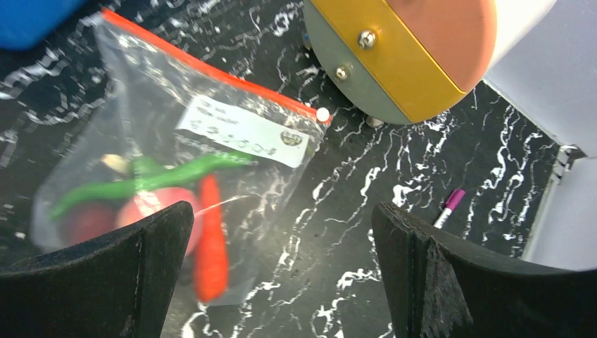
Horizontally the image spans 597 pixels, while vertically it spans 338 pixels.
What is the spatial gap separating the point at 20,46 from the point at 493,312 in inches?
19.34

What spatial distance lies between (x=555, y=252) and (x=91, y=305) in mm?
645

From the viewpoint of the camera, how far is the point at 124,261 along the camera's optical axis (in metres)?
0.082

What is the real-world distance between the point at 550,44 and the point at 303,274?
508mm

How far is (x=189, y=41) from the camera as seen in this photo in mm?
418

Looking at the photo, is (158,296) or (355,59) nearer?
(158,296)

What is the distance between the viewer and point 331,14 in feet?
1.171

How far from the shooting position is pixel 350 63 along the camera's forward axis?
1.273 feet

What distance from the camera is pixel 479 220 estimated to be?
1.585ft

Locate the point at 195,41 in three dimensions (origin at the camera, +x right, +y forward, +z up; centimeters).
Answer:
(-14.3, 42.0, 18.0)

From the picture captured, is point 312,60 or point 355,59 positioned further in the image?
point 312,60

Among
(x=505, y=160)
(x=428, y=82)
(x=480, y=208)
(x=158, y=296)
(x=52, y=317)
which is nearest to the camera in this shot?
(x=52, y=317)

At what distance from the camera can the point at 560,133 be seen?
56.8cm

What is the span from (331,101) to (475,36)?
22.4 cm

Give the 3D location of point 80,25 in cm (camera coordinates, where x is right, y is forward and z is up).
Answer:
(-27.8, 38.4, 18.6)

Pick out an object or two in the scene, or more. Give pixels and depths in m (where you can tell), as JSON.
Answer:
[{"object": "pink marker", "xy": [449, 205], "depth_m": 0.466}, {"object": "red chili", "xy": [210, 239]}]

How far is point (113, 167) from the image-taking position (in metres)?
0.359

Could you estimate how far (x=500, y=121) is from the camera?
1.774 ft
